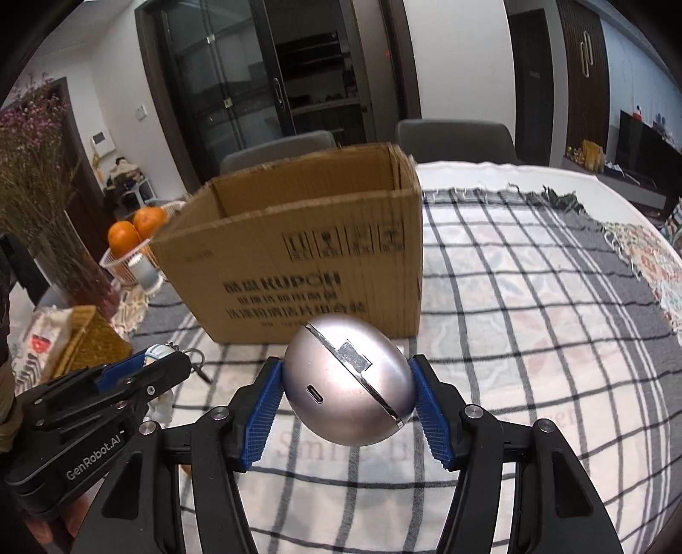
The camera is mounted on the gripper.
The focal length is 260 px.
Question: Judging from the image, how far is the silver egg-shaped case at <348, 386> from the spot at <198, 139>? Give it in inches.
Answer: 75.0 inches

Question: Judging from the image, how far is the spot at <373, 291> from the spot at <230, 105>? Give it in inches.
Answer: 65.9 inches

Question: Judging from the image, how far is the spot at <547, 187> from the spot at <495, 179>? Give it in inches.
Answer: 5.1 inches

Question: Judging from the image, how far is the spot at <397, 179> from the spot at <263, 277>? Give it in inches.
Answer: 6.7 inches

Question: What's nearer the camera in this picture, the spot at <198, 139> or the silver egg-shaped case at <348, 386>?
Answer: The silver egg-shaped case at <348, 386>

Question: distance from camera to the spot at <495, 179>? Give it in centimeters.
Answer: 49.5 centimeters

